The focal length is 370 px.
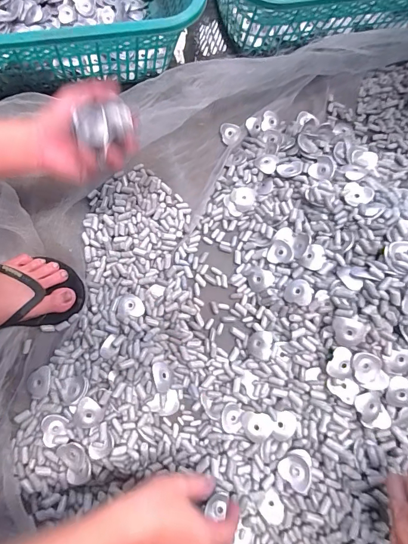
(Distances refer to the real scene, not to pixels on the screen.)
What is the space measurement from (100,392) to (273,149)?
1.428 ft

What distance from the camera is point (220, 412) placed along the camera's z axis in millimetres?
511

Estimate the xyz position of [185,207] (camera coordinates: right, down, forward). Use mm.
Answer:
(-33, -103, 565)

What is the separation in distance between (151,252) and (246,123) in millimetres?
269

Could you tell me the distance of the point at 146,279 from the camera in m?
0.530

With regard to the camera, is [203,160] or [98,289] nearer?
[98,289]

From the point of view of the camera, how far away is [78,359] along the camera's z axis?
1.597 ft

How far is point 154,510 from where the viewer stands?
363mm

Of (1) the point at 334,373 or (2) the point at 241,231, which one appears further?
(2) the point at 241,231

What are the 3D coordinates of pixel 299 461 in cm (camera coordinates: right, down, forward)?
(10.3, 21.4, 49.4)

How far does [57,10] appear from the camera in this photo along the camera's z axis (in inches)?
21.87

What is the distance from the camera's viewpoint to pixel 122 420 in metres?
0.476

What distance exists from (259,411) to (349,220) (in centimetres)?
27.4

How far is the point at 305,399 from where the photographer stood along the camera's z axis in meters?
0.509

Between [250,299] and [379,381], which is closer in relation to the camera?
[379,381]

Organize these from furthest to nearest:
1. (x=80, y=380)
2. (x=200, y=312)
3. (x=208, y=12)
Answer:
(x=208, y=12) > (x=200, y=312) > (x=80, y=380)

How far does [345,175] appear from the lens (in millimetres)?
558

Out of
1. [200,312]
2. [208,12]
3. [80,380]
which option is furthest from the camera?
[208,12]

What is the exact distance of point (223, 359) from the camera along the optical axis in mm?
532

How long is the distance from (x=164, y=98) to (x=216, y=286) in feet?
0.960

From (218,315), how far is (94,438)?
0.732 feet

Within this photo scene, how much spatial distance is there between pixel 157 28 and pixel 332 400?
524mm

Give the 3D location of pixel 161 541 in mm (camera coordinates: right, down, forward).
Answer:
(-43, 232, 360)
